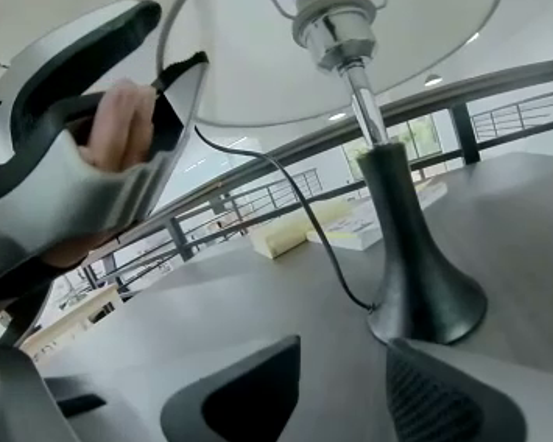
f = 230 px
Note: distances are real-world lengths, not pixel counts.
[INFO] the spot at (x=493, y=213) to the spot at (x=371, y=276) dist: 0.203 m.
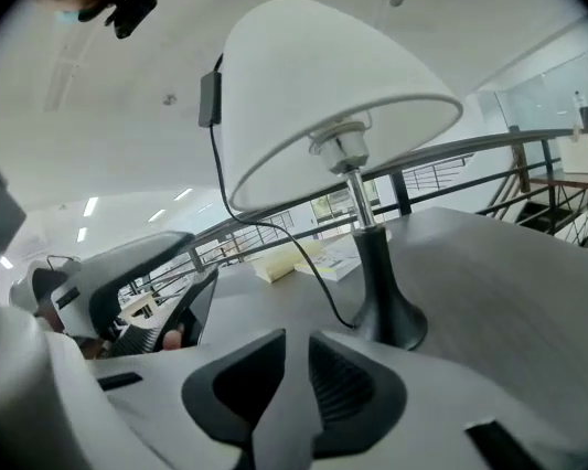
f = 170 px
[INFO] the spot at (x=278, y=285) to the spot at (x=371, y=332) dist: 0.318 m.
